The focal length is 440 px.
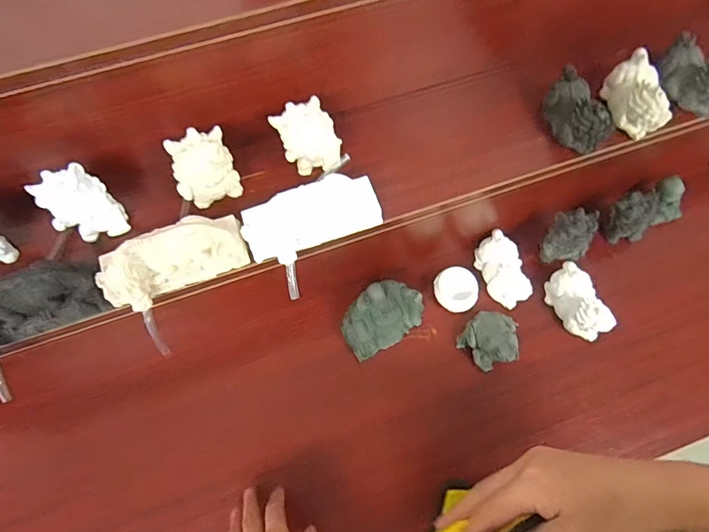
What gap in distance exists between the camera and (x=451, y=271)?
70.9 centimetres

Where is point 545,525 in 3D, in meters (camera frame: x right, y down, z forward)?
(0.147, 0.199, 0.336)

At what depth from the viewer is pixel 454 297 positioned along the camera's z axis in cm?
69.7

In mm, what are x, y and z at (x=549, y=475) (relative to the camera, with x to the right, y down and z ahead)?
(153, 164, 342)

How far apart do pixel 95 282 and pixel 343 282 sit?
0.36 metres

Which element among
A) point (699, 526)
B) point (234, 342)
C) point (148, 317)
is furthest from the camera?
point (234, 342)

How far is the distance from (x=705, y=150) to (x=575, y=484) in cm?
78.1

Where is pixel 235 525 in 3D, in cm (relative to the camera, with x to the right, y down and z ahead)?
(-15.3, 33.2, 56.3)

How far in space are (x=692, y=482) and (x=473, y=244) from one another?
1.548ft

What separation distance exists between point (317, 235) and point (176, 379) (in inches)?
14.88

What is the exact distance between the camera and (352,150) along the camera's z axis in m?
0.61

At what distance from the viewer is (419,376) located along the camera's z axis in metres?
0.68

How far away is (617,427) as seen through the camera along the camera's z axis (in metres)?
0.65

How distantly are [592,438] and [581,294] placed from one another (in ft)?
0.70

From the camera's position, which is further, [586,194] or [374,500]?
[586,194]

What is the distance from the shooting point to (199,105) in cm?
59.4

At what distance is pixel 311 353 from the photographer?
710 millimetres

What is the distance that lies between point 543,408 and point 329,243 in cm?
41.1

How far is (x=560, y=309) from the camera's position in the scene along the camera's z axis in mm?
697

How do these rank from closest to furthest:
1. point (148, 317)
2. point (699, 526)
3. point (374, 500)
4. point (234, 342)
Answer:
point (699, 526) < point (148, 317) < point (374, 500) < point (234, 342)

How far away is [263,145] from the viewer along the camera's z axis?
652 mm

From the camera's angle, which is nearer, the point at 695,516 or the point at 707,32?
the point at 695,516
